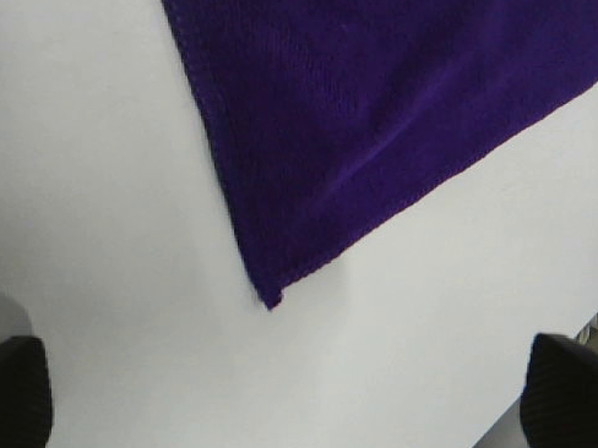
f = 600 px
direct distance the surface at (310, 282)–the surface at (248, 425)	4.3 centimetres
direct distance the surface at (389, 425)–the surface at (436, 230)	6.8 centimetres
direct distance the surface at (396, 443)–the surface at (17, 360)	14.3 centimetres
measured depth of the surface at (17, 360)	10.6 centimetres
